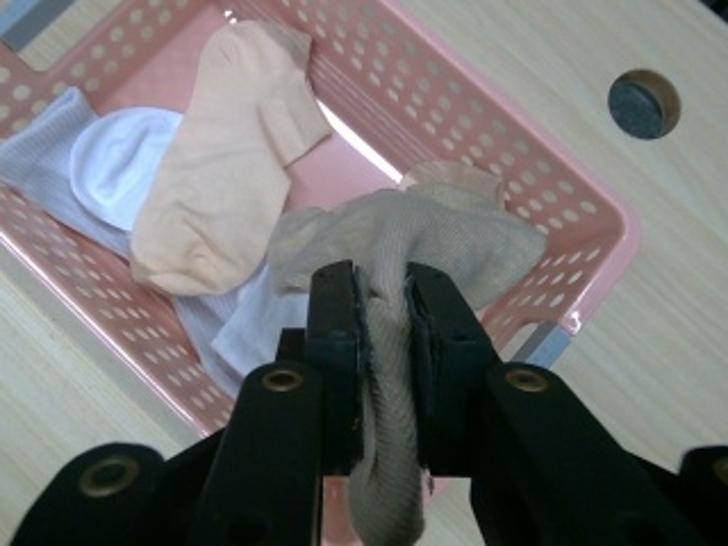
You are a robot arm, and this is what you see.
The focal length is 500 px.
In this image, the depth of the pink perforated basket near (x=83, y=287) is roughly 23.0 centimetres.
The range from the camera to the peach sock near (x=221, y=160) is 29.2 centimetres.
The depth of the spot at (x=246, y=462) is 5.5 centimetres.
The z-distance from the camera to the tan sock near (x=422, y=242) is 11.8 centimetres.
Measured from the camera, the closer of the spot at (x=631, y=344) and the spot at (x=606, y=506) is the spot at (x=606, y=506).
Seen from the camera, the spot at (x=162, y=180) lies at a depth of 28.8 centimetres.
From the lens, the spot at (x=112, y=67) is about 28.7 centimetres away.
